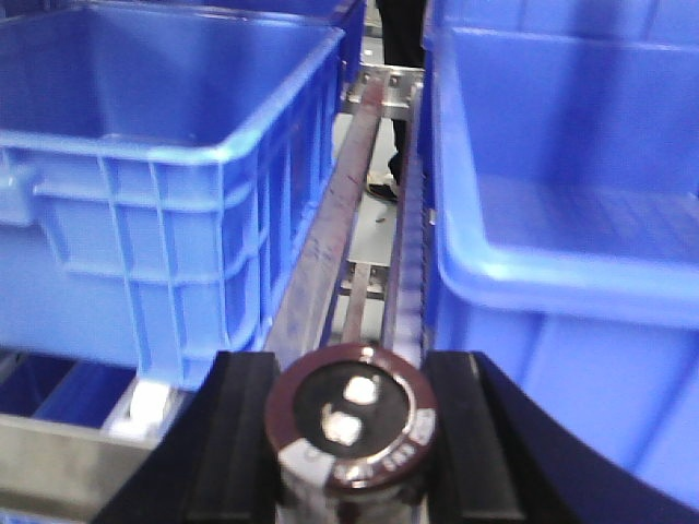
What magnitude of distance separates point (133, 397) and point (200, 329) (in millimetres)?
69

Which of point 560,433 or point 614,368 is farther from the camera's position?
point 614,368

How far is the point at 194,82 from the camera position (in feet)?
2.120

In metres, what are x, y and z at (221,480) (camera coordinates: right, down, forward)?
(-0.017, 0.032, 0.076)

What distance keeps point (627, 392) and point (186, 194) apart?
0.226 metres

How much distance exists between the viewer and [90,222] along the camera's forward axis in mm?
294

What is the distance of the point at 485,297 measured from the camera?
208mm

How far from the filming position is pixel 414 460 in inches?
3.17

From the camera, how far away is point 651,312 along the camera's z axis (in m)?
0.205

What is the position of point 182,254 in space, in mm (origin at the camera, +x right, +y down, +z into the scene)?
(-90, 5, 301)

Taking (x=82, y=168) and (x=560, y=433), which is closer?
(x=560, y=433)

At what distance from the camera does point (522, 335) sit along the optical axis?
0.227 meters

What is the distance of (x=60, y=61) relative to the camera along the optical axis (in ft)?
1.923

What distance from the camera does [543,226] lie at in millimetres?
565

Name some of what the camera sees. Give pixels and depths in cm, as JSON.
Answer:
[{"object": "roller track", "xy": [405, 240], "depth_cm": 55.5}, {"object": "cylindrical capacitor", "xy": [350, 413], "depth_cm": 8.8}]

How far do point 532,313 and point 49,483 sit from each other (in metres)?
0.275

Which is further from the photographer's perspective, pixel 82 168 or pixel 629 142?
pixel 629 142

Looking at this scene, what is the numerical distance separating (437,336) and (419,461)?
188 millimetres
